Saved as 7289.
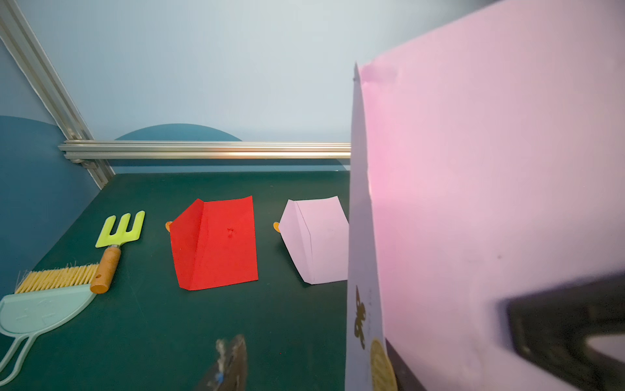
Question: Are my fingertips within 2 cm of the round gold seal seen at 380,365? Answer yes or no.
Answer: no

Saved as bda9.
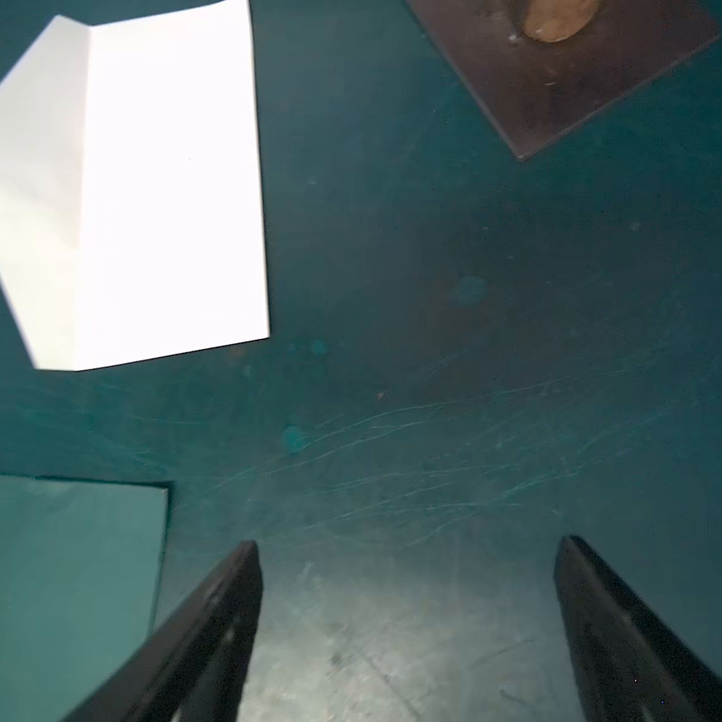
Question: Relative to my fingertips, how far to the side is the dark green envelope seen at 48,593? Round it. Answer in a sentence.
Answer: My estimate is 18 cm left.

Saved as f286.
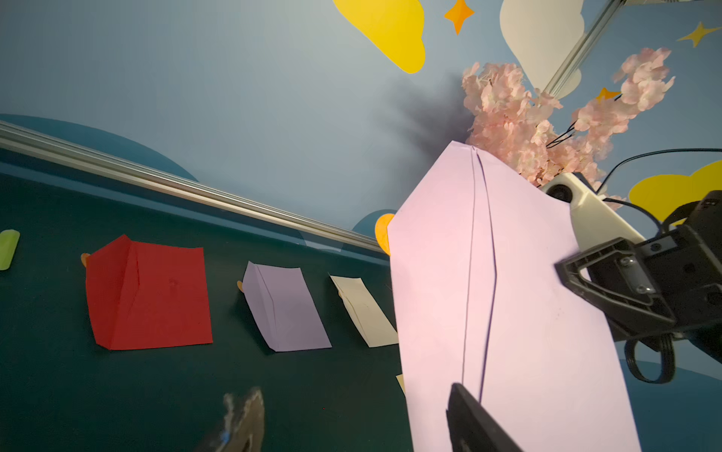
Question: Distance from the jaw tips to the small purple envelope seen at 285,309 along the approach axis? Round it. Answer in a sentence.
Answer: I'd say 31 cm.

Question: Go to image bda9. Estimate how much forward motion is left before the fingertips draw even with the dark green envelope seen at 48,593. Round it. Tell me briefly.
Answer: 6 cm from the fingertips.

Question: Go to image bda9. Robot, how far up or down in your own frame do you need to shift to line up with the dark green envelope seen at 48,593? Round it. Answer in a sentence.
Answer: Nudge it 11 cm down.

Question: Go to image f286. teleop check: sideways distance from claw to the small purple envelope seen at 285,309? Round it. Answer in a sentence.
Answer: It's 13 cm left.

